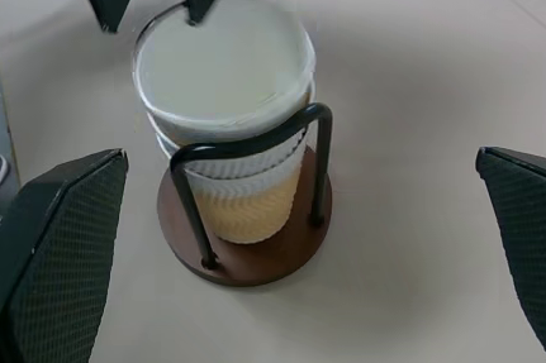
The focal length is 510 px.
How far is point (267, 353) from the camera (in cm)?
25.8
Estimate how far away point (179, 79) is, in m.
0.197
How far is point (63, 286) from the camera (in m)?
0.070
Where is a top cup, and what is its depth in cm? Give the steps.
Pixel: (223, 80)
Opposite edges: (137, 89), (312, 47)
Size in pixels = √((312 - 137)² + (89 - 47)²) = 180 px
Physical size ≈ 6.9 cm
Distance = focal length · physical size / size in pixels = 510 · 6.9 / 180 = 19.6 cm
